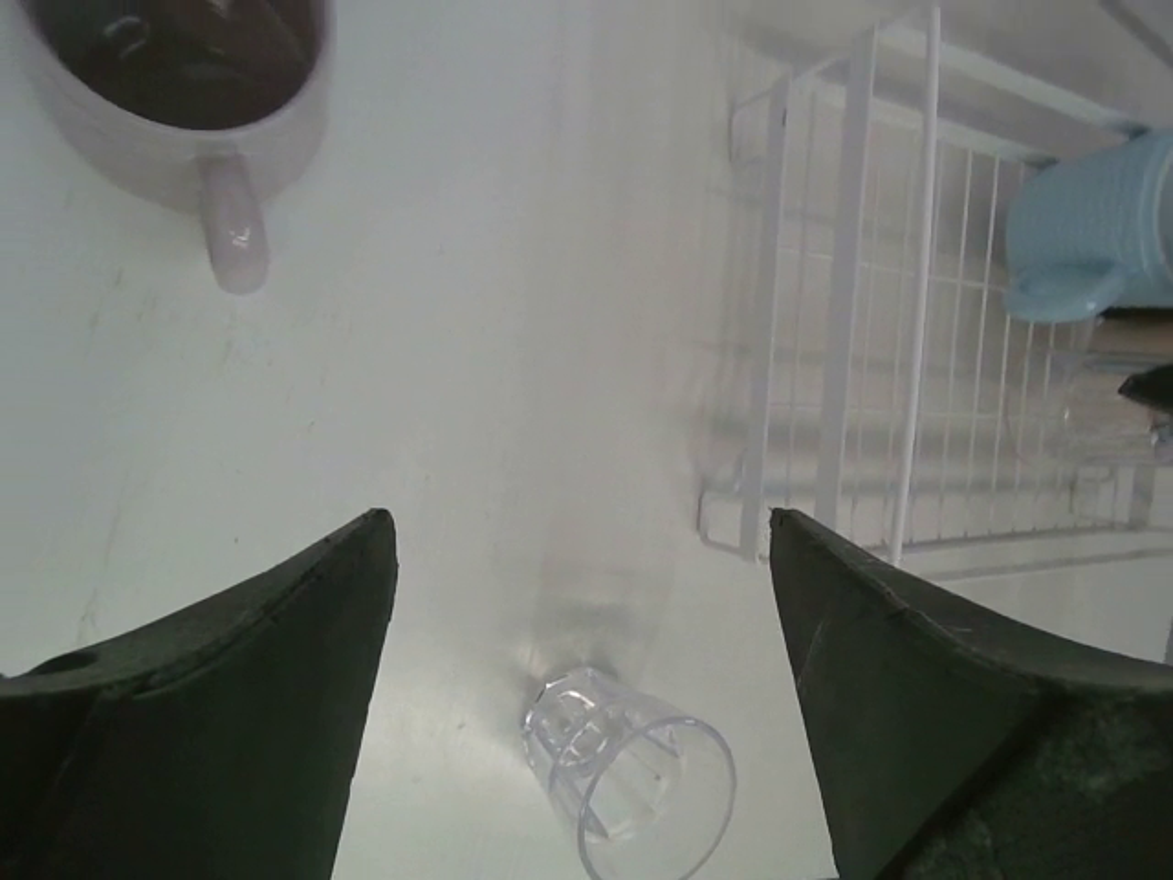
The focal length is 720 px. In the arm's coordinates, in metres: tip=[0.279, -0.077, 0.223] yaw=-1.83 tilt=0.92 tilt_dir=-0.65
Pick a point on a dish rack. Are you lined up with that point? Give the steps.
Dish rack: pixel (889, 362)
Going straight down, the gripper lands at: (386, 460)
Offset right in the picture ≈ 0.334 m
Offset up in the picture ≈ 0.054 m
Picture right, in the arm's axes = (cos(yaw), sin(yaw)) = (cos(-1.83), sin(-1.83)) = (-0.256, -0.967)
Picture up, in the arm's axes = (-sin(yaw), cos(yaw)) = (0.967, -0.256)
Move = offset right × picture right + offset up × picture up = 0.334 × (-0.256, -0.967) + 0.054 × (0.967, -0.256) = (-0.033, -0.337) m
Target = tip + move = (0.279, -0.077) + (-0.033, -0.337) = (0.246, -0.414) m
Length of the move = √((-0.033)² + (-0.337)²) = 0.339 m
Lined up (within 0.02 m)? 0.339 ≥ 0.02, so no
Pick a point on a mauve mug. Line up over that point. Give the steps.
Mauve mug: pixel (193, 99)
Going straight down, the gripper lands at: (386, 460)
Offset right in the picture ≈ -0.076 m
Offset up in the picture ≈ 0.151 m
Picture right, in the arm's axes = (cos(yaw), sin(yaw)) = (cos(-1.83), sin(-1.83)) = (-0.256, -0.967)
Picture up, in the arm's axes = (-sin(yaw), cos(yaw)) = (0.967, -0.256)
Move = offset right × picture right + offset up × picture up = -0.076 × (-0.256, -0.967) + 0.151 × (0.967, -0.256) = (0.165, 0.035) m
Target = tip + move = (0.279, -0.077) + (0.165, 0.035) = (0.444, -0.042) m
Length of the move = √(0.165² + 0.035²) = 0.169 m
Lined up before the move (within 0.02 m)? 0.169 ≥ 0.02, so no
